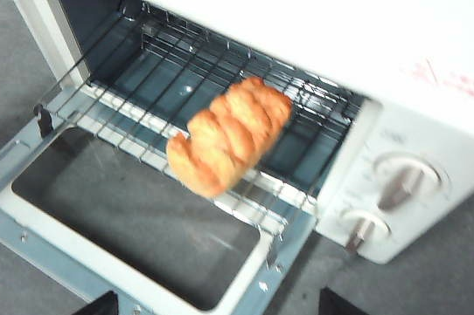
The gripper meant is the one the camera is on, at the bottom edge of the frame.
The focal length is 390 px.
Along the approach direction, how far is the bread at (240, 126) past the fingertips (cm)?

18.9cm

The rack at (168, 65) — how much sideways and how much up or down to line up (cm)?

5.5cm left and 6.1cm up

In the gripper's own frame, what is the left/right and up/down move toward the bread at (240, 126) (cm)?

1.7cm right and 2.3cm up

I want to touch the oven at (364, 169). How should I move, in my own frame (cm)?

9.2cm right, 0.5cm up and 13.7cm forward

